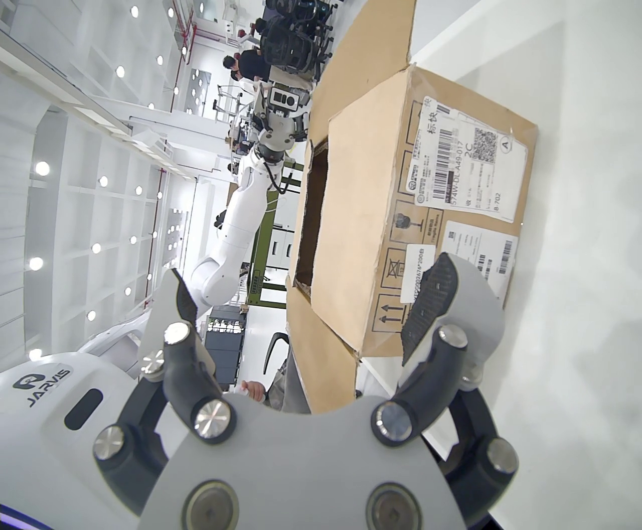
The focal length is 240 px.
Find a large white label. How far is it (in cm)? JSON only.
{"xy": [464, 166], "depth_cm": 19.2}
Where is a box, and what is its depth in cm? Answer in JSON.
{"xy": [388, 199], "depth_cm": 18.0}
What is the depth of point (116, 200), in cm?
539.2
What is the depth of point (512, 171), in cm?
20.6
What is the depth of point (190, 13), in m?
5.647
